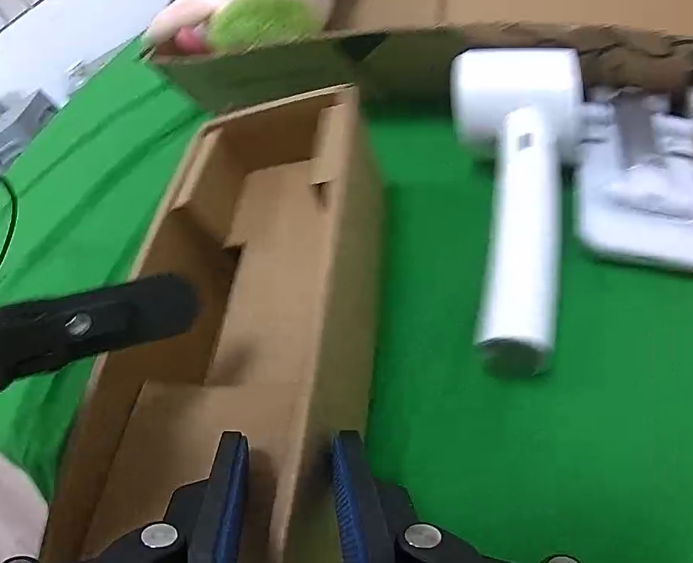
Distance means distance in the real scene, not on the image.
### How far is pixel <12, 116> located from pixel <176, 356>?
Roughly 100.8 inches

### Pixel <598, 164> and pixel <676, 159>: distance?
Roughly 1.7 inches

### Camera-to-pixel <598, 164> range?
Roughly 7.8 inches

